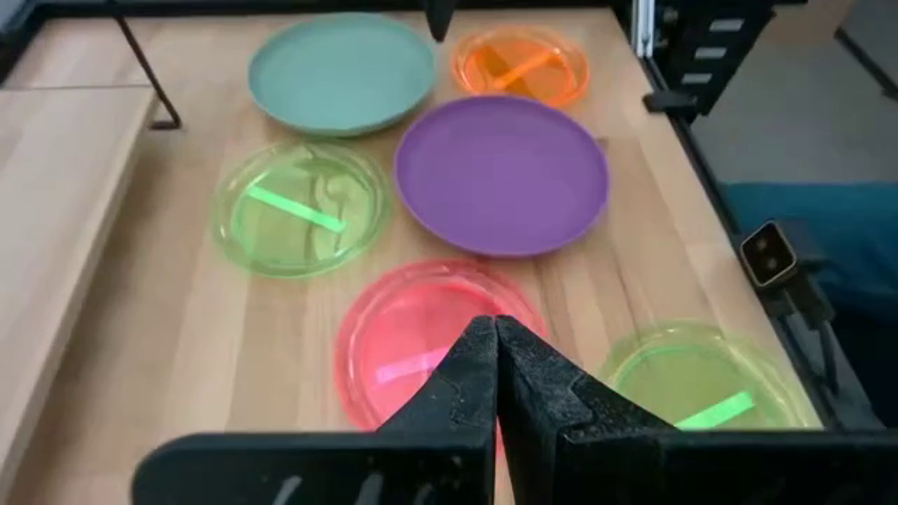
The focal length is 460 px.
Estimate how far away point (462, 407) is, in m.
0.062
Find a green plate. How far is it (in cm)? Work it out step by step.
Position in the image: (300, 201)
Edges: (213, 210), (386, 210)
Span in pixels = 386 - 213 = 173 px
Real span ≈ 15.3 cm
Distance = focal length × real span / span in pixels = 460 × 15.3 / 173 = 40.7 cm
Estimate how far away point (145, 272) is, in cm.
36.6
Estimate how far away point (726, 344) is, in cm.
34.8
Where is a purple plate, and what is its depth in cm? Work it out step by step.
Position in the image: (500, 163)
Edges: (396, 176), (608, 176)
Span in pixels = 608 - 396 = 212 px
Real span ≈ 19.0 cm
Distance = focal length × real span / span in pixels = 460 × 19.0 / 212 = 41.2 cm
